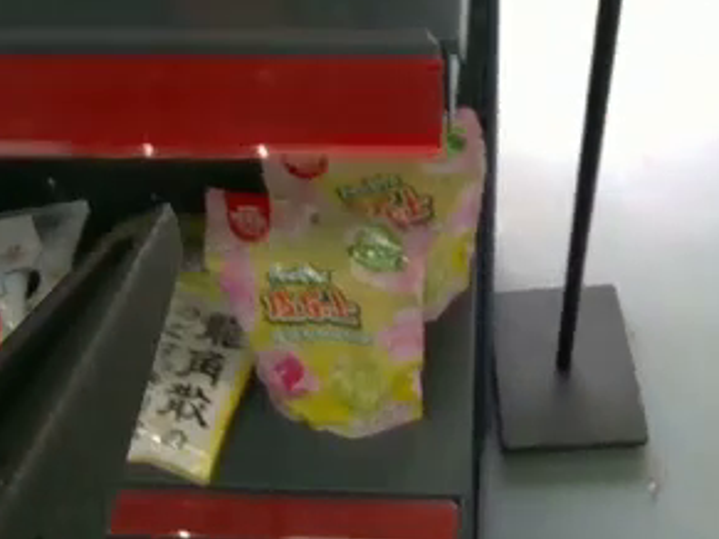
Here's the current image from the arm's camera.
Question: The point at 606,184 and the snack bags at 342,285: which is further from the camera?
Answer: point at 606,184

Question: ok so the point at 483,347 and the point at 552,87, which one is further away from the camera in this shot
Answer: point at 552,87

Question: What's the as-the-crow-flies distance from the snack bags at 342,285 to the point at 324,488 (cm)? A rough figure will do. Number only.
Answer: 18

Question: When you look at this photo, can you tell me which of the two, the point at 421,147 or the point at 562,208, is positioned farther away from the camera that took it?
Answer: point at 562,208

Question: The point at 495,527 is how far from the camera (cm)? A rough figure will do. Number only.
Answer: 112

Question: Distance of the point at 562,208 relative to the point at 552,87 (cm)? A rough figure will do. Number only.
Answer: 31

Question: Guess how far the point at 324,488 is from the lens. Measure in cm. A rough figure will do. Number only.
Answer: 65

